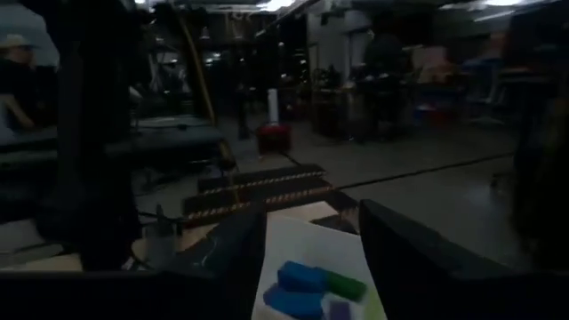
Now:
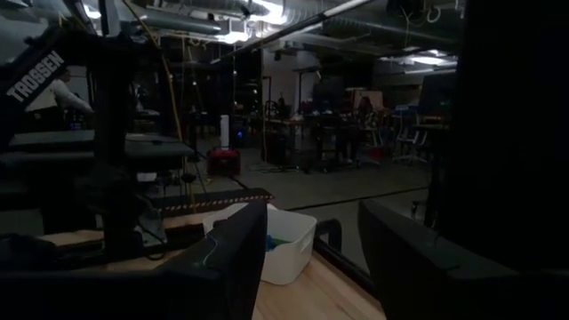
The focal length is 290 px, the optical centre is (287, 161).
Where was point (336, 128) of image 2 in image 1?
[393, 93]
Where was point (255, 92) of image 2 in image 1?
[302, 61]
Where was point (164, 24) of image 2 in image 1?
[208, 0]
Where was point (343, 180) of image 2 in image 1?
[404, 151]
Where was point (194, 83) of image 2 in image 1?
[241, 59]
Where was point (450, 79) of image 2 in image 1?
[553, 17]
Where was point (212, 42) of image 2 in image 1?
[255, 13]
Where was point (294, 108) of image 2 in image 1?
[345, 75]
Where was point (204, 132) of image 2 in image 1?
[254, 107]
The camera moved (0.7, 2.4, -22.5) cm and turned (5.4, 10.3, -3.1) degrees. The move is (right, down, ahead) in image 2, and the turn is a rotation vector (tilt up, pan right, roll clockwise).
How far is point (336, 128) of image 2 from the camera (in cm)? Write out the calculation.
Match in image 1: (393, 93)
Lens distortion: small
With the camera's turn undone = (393, 93) rotated by (-5.4, -10.3, 3.1) degrees = (338, 128)
Disparity in x = 338 - 336 = 2 px, too small to triangulate
Estimated depth ≈ 484.8 cm
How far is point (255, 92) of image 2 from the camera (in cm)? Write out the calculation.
Match in image 1: (302, 61)
Lens distortion: small
With the camera's turn undone = (302, 61) rotated by (-5.4, -10.3, 3.1) degrees = (255, 90)
Disparity in y = 90 - 92 = -2 px, too small to triangulate
Estimated depth ≈ 544.3 cm
